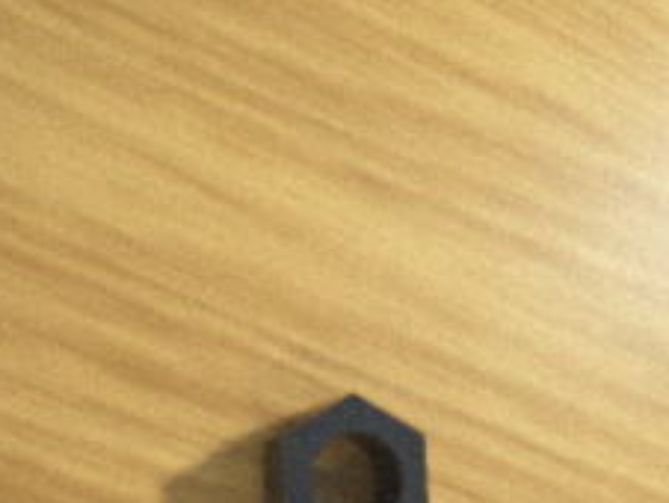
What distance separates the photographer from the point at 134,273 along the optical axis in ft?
0.809

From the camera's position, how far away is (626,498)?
0.904 ft

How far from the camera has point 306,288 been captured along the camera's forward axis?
261 mm

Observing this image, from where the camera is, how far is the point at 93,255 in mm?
244

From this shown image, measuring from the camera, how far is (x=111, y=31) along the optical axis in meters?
0.262

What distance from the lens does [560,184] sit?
29.6cm

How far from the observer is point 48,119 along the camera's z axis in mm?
250

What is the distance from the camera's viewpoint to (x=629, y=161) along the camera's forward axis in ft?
1.006
